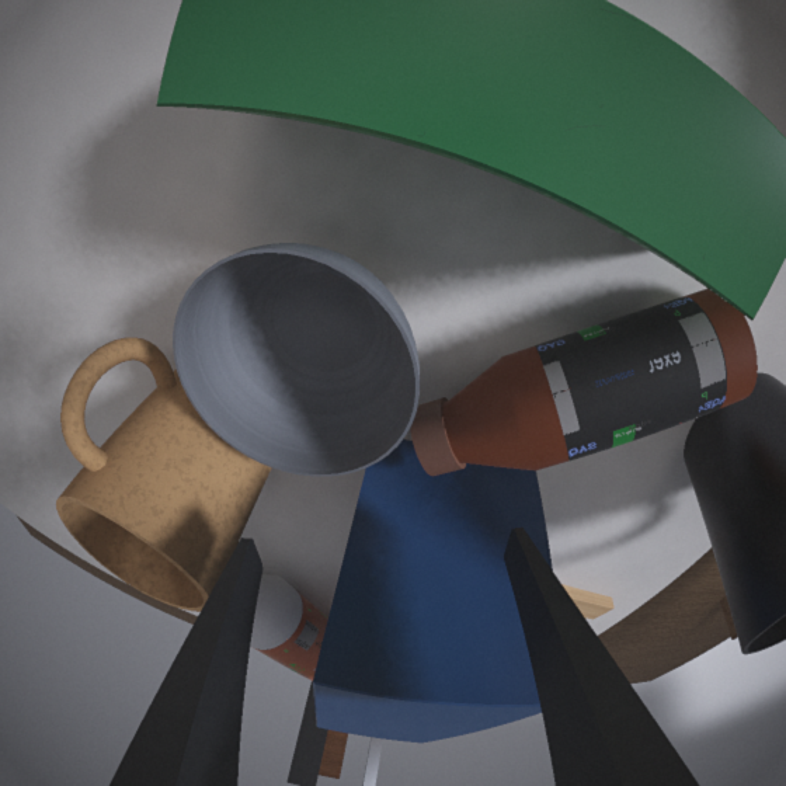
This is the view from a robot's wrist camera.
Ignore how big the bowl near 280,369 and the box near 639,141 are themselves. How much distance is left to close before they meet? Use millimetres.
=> 34 millimetres
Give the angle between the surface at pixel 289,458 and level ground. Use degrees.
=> 84°
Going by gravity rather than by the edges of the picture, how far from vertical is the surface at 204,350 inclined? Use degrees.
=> 15°
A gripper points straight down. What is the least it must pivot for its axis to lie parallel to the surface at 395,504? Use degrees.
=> 0°
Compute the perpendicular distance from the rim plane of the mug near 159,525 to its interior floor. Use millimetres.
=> 89 millimetres
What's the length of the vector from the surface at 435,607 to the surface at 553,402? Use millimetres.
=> 81 millimetres
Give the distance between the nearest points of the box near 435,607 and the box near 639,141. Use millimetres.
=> 118 millimetres
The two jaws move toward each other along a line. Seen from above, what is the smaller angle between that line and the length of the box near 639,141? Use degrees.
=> 17°
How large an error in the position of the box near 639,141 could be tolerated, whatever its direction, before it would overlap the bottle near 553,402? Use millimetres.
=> 14 millimetres
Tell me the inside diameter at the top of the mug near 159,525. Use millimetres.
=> 72 millimetres
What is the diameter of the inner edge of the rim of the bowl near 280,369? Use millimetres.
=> 85 millimetres
